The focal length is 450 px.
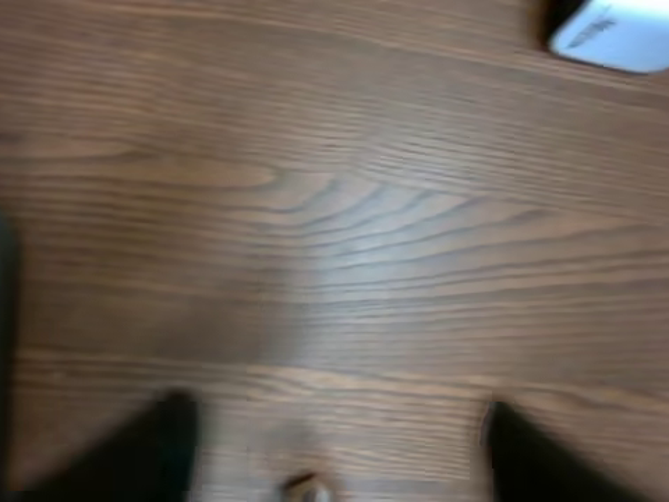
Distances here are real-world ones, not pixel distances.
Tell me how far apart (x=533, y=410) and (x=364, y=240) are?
16.8 centimetres

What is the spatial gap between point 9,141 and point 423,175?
9.75 inches

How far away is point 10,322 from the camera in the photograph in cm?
26.0

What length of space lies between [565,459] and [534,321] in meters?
0.27

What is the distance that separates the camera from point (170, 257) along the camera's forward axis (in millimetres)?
274

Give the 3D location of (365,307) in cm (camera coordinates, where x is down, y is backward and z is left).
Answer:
(3.6, -29.2, -2.0)

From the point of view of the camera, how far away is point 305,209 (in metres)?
0.28

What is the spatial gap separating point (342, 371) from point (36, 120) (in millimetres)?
236

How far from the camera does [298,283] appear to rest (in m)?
0.28

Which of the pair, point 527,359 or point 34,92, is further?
point 527,359

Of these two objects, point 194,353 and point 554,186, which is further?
point 554,186

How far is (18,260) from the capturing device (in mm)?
261

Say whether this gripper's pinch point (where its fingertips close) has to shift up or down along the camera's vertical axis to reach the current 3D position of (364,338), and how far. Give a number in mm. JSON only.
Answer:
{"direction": "down", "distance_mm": 22}

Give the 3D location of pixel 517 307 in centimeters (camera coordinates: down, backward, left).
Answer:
(3.8, -30.7, -12.5)

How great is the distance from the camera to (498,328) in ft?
1.00

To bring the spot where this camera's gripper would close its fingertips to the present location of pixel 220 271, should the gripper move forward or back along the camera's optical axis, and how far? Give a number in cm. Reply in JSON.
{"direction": "forward", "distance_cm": 18.3}

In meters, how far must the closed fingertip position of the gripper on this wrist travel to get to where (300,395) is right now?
0.20

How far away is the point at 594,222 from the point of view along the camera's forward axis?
1.030 feet

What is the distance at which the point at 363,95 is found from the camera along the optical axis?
288 millimetres

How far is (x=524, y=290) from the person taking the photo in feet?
1.01

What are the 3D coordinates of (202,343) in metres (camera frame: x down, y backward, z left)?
(0.057, -0.278, 0.081)

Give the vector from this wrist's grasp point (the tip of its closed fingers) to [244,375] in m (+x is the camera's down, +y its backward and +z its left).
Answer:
(0.044, -0.187, 0.056)

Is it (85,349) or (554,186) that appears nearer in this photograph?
(85,349)

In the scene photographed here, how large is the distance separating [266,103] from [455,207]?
13.7 centimetres

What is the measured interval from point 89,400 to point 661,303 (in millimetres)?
391
